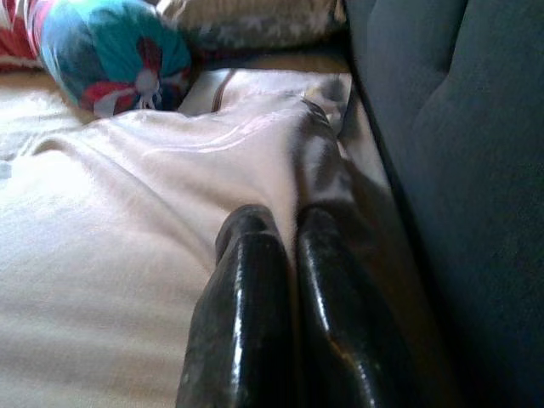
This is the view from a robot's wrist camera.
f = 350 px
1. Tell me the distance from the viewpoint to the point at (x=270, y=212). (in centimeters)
9 centimeters, roughly.
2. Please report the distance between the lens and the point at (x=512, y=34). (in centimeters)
Depth: 16 centimeters.
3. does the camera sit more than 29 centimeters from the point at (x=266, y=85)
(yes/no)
yes
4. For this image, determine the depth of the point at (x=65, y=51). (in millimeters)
I'd estimate 517 millimeters.
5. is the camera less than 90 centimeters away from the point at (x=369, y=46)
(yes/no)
yes
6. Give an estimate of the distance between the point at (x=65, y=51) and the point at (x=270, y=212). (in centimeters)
It's about 58 centimeters.
